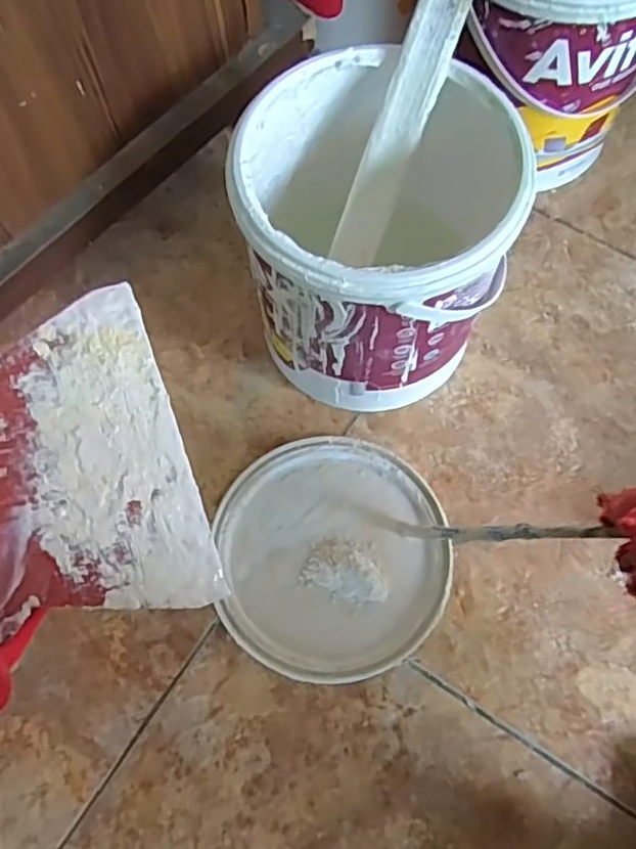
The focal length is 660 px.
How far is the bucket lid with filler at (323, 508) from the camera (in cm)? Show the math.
Endpoints: (332, 435), (332, 684)
Actual size: about 18.6 cm
Apparent size = 684 - 435 = 249 px
Depth = focal length * actual size / apparent size = 660 * 18.6 / 249 = 49.3 cm
